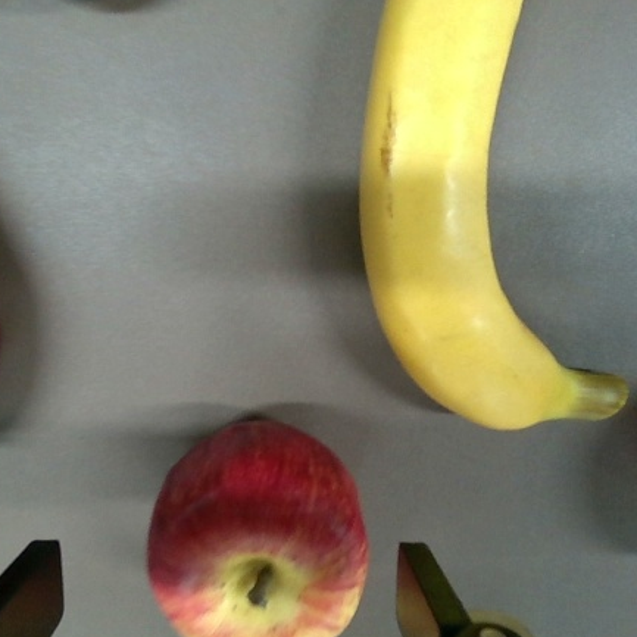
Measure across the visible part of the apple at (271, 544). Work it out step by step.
Real span ≈ 6.7 cm
Opposite edges: (147, 544), (368, 544)
Span in pixels = 368 - 147 = 221 px
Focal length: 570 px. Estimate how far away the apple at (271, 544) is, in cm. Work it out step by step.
Depth = focal length * real span / span in pixels = 570 * 6.7 / 221 = 17.3 cm
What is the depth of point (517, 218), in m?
0.198
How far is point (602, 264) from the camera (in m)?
0.202
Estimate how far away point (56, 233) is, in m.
0.199
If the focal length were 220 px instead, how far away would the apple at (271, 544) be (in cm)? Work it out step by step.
Depth = focal length * real span / span in pixels = 220 * 6.7 / 221 = 6.7 cm
